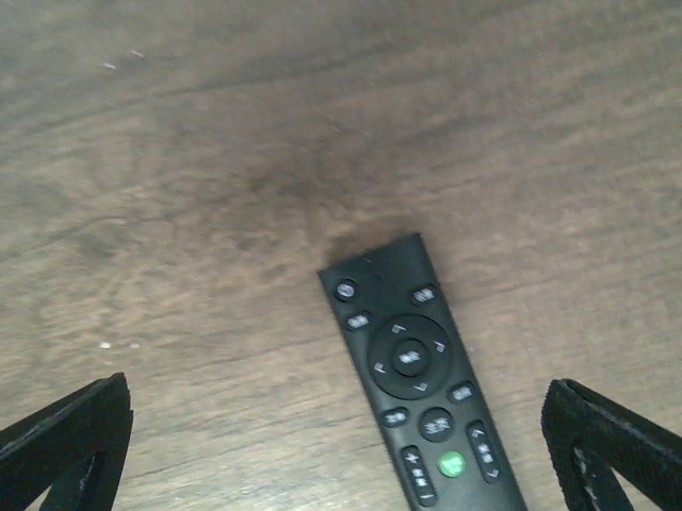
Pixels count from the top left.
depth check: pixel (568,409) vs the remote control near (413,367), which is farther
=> Farther: the remote control near (413,367)
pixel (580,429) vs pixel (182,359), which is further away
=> pixel (182,359)
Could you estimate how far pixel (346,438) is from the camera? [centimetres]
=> That's 15.9cm.
